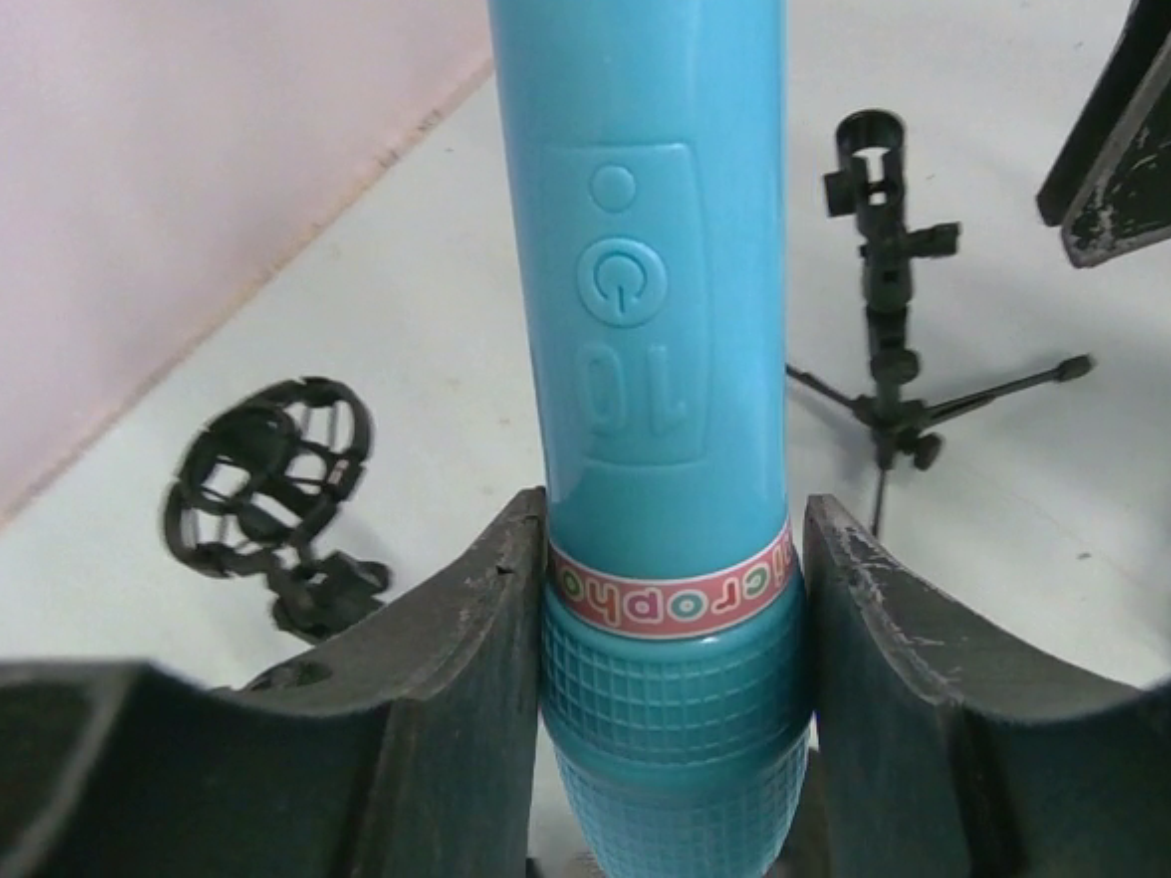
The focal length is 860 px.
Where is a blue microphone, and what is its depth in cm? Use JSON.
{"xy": [638, 6], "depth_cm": 8.5}
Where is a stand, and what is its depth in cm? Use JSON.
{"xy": [865, 186], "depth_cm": 33.5}
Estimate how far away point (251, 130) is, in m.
0.61
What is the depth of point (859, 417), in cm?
47.8
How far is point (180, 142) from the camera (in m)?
0.58
